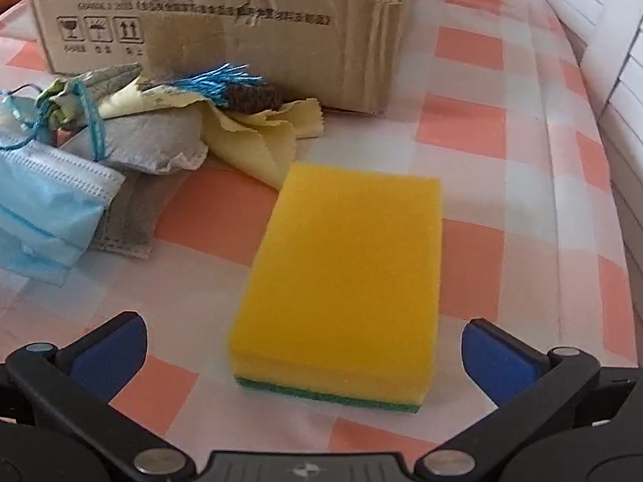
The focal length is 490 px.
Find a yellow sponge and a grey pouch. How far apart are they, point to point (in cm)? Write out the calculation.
Yellow sponge: at (339, 311), depth ≈ 16.4 cm
Grey pouch: at (156, 142), depth ≈ 21.1 cm
Difference in the image plane ≈ 10.1 cm
Depth difference = 21.1 - 16.4 = 4.7 cm
Straight-line distance = √(difference in the image plane² + depth difference²) = √(10.1² + 4.7²) = 11.1 cm
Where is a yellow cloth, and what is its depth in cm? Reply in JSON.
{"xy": [258, 145], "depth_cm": 25.4}
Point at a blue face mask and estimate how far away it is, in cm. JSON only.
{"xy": [27, 207], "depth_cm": 18.7}
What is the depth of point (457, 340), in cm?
19.1
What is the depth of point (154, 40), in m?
0.282
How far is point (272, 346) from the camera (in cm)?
15.8
